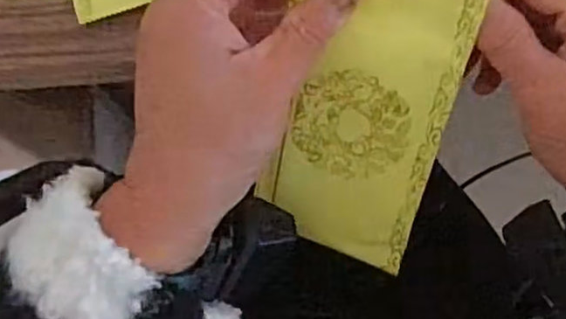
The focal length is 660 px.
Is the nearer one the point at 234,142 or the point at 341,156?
the point at 234,142

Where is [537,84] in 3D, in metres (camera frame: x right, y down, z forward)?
(0.104, -0.031, 0.257)

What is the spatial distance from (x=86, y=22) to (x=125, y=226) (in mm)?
161

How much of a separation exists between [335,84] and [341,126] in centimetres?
2.3

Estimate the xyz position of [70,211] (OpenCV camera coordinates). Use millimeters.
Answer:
(-81, 19, 267)

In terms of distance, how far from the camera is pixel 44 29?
37.8 cm

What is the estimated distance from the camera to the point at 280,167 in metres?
0.339

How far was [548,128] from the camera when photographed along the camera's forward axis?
0.262 m

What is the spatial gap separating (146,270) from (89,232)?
2.6 centimetres

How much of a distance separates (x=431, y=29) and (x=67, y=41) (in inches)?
8.25

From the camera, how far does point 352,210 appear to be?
33.9 cm

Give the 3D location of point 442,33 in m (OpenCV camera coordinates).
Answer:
(0.068, -0.054, 0.271)

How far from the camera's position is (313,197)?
0.341 metres

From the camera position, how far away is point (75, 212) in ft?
0.872

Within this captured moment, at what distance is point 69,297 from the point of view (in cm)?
25.4

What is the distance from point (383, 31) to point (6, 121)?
77.5 centimetres

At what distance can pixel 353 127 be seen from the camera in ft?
1.028

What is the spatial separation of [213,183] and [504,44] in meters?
0.130

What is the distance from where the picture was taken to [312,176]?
336 millimetres
